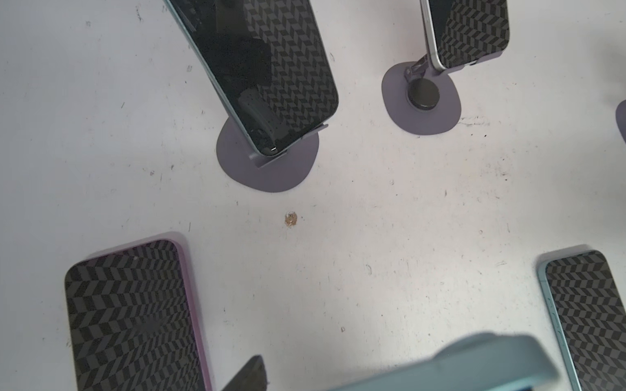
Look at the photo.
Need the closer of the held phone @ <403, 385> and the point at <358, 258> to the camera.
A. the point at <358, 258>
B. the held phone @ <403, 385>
B. the held phone @ <403, 385>
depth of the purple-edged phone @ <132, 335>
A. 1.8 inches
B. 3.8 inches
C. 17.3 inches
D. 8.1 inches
D. 8.1 inches
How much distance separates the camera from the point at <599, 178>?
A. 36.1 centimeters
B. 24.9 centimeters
B. 24.9 centimeters
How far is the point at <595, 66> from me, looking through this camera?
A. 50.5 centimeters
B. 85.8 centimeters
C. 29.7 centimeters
C. 29.7 centimeters
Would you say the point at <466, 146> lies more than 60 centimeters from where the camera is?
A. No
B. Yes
A. No
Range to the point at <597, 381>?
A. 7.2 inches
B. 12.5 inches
A. 7.2 inches
